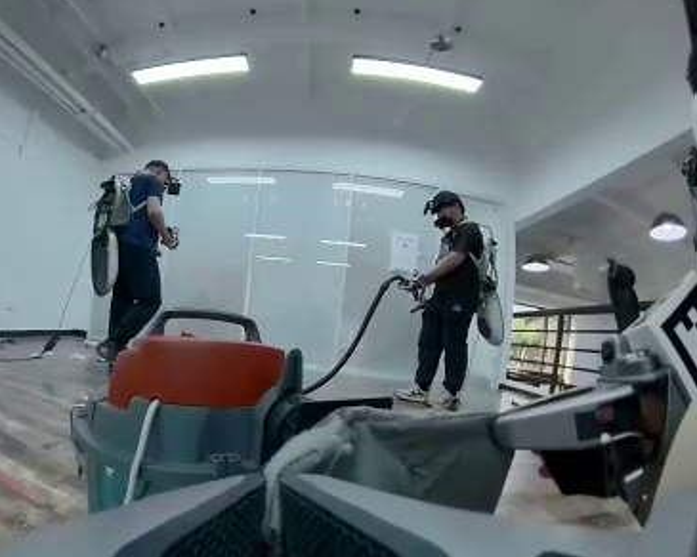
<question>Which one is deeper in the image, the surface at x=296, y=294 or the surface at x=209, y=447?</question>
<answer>The surface at x=296, y=294</answer>
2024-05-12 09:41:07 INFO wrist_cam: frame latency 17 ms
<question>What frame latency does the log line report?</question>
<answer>The log line reports a frame latency of 17 ms.</answer>
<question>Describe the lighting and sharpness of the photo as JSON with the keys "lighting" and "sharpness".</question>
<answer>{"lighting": "bright indoor ceiling lights", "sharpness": "slightly soft"}</answer>
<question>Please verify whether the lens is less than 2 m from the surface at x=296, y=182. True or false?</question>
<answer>False</answer>
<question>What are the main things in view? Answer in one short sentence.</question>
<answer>In view are two people wearing backpacks and headgear, a vacuum cleaner with a hose, a grey cloth, glass panels, a railing and ceiling lights.</answer>
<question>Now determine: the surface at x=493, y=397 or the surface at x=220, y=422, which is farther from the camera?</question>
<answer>The surface at x=493, y=397</answer>
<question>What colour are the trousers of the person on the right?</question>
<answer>The trousers of the person on the right are black.</answer>
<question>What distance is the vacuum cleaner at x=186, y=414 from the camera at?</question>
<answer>0.21 m</answer>
